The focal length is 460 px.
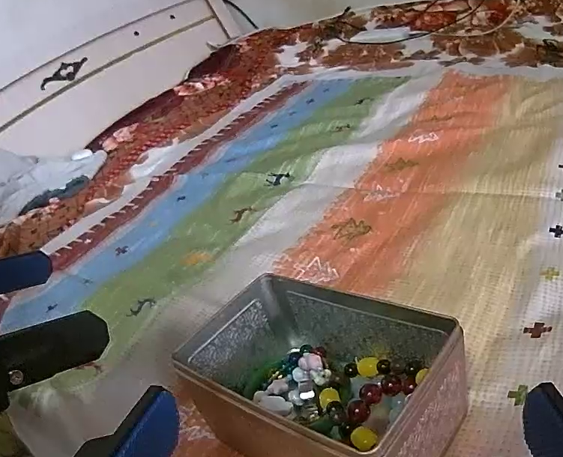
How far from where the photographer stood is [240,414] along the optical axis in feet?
0.715

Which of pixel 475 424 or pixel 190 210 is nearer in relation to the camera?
pixel 475 424

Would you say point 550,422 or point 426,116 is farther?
point 426,116

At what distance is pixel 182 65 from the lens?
1290 millimetres

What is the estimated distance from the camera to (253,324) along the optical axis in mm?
301

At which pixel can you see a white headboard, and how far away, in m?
(76, 81), 1.064 m

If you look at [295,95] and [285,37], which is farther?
[285,37]

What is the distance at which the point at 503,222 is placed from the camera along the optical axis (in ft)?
1.242

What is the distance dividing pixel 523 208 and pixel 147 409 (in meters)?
0.388

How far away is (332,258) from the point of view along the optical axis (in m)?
0.411

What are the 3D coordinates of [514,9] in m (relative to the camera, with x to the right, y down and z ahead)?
(0.523, -0.538, 0.903)

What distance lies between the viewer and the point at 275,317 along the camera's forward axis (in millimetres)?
314

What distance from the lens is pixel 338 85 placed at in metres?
0.872

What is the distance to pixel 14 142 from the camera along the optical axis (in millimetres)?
941

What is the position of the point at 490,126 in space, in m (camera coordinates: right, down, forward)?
(0.266, -0.139, 0.546)

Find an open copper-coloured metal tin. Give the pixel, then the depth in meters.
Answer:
[420,455], 0.193 meters

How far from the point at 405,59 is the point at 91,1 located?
861 millimetres

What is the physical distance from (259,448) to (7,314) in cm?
38.8

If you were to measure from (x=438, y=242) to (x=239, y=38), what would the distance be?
3.721 ft
